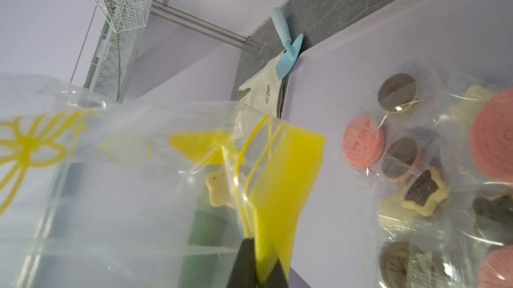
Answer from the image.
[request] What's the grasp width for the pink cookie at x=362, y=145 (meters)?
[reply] 0.041 m
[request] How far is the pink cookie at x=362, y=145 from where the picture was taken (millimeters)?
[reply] 235 mm
